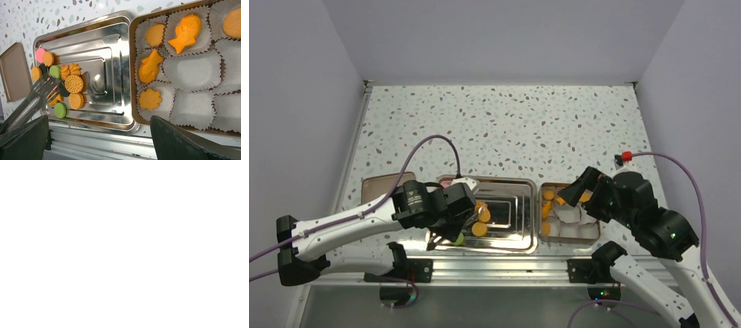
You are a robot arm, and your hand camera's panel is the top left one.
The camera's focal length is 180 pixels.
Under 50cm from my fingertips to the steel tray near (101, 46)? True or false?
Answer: True
